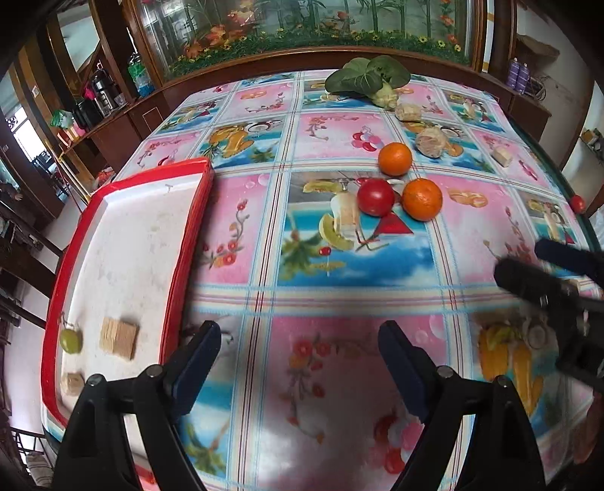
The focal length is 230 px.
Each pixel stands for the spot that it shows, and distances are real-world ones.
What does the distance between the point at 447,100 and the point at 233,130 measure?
40.6cm

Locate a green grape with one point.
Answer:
(71, 341)

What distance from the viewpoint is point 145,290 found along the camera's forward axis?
0.566ft

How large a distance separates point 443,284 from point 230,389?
0.550ft

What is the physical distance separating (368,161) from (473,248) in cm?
13.8

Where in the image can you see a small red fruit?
[577,204]

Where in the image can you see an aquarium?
(302, 34)

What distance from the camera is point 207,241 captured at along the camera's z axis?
0.642 feet

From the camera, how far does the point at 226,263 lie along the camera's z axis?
0.593 ft

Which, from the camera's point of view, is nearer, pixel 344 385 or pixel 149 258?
pixel 344 385

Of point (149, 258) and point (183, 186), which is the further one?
point (183, 186)

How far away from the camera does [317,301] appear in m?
0.16

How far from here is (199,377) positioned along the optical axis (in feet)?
0.27

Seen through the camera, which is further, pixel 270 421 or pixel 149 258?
pixel 149 258

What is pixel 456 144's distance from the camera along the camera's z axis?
23.4 centimetres

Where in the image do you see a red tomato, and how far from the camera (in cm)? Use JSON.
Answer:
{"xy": [375, 196], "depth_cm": 16.8}

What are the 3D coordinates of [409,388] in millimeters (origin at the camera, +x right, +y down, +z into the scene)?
(42, 48, 71)

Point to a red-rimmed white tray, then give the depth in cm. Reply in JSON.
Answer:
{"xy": [188, 234], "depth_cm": 16.6}

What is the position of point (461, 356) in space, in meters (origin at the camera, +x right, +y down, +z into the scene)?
(0.112, 0.066, 0.120)

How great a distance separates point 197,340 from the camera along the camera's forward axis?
0.09m

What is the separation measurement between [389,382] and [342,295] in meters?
0.07

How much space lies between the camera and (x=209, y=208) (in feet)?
0.71
